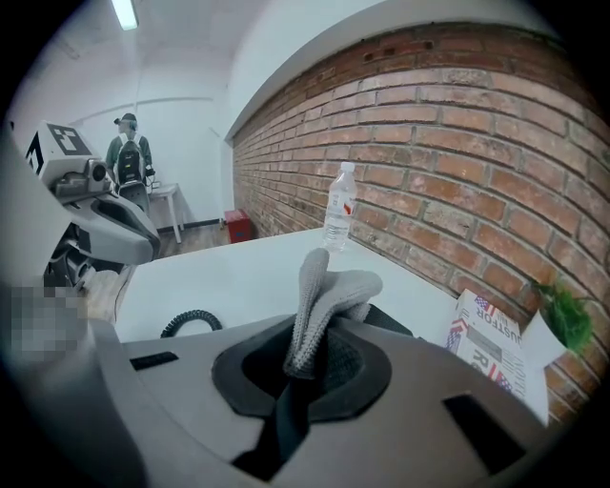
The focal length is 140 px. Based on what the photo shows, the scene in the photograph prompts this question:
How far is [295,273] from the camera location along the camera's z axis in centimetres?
29.6

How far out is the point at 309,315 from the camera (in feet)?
0.28

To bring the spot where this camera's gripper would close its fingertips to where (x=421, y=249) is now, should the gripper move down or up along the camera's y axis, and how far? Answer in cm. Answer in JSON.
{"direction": "up", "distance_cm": 3.7}

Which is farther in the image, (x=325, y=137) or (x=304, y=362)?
(x=325, y=137)

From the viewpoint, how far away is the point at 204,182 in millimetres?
1973

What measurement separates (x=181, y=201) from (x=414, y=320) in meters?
2.93

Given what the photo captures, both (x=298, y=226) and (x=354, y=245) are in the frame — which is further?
(x=298, y=226)

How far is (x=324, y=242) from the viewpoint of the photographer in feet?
1.32

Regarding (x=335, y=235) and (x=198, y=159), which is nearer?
(x=335, y=235)

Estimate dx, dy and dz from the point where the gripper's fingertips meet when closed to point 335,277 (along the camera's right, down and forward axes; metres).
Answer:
(0.030, -0.025, 0.006)

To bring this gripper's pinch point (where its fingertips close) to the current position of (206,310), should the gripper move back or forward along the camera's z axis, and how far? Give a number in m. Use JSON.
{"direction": "forward", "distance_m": 0.077}

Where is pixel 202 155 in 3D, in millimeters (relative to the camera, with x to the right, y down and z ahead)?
(-1645, -1370, 1773)

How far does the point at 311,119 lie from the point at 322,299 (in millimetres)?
705

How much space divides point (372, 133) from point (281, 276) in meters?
0.45

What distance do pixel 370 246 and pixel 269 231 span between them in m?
0.83

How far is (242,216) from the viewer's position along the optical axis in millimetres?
1241

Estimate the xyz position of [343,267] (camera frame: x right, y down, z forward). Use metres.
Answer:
(0.086, 0.058, 0.331)

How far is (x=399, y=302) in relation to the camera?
9.38 inches

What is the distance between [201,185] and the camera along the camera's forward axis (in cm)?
196.8

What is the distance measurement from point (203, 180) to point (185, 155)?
49.9cm

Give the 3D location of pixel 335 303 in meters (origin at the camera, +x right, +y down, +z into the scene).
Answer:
(0.019, 0.040, 0.089)

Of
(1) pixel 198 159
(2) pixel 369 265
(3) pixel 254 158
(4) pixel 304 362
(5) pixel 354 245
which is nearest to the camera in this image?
(4) pixel 304 362

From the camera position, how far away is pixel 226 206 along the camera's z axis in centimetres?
230.0

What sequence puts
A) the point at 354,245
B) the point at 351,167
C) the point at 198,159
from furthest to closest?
the point at 198,159 → the point at 354,245 → the point at 351,167

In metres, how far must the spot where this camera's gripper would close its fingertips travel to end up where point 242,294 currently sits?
0.16

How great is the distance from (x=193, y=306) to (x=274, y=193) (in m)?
0.83

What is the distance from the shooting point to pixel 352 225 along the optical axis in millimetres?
467
